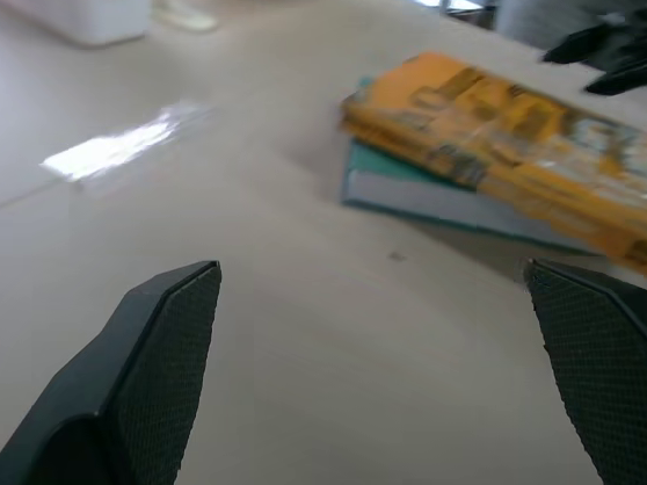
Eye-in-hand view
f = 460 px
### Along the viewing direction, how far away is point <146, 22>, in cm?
45

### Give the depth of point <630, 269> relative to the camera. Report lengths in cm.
32

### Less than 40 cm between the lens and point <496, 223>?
Yes.

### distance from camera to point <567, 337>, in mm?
85

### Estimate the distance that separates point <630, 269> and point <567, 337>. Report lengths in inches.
11

